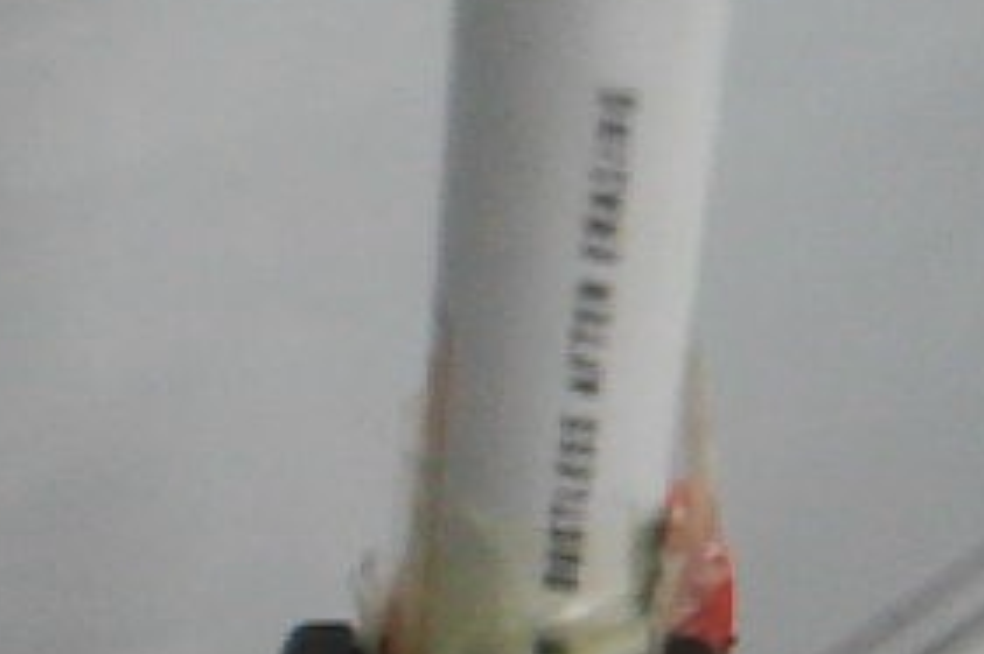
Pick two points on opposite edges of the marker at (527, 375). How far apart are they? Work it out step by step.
Real size ≈ 1.3 cm
Edge pixels: (432, 366), (680, 391)
Size in pixels = √((680 - 432)² + (391 - 366)²) = 249 px
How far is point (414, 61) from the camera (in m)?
0.167
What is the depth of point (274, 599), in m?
0.200
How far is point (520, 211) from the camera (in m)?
0.085
